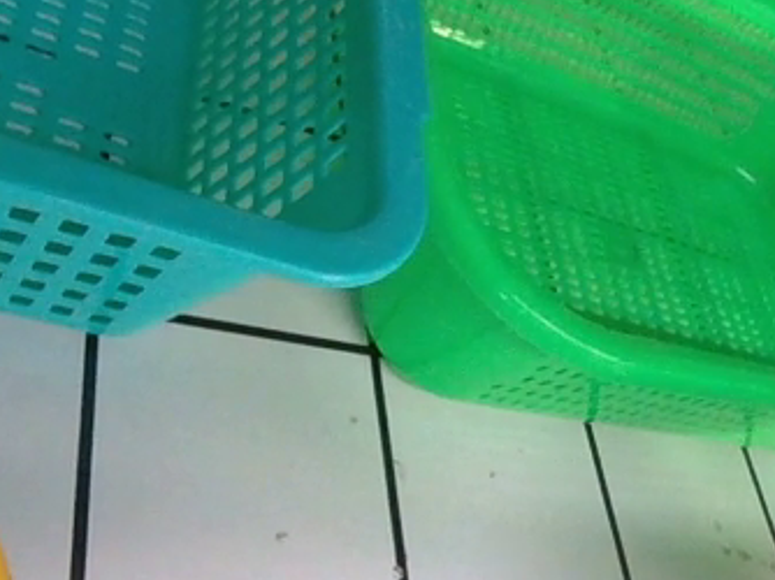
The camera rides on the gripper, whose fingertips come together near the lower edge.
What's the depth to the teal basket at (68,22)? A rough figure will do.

332 mm.

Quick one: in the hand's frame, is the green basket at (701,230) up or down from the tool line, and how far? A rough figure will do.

149 mm down.

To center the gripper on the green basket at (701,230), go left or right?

Right.

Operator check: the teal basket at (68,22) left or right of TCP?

Left.

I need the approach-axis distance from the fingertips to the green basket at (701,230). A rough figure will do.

391 mm.

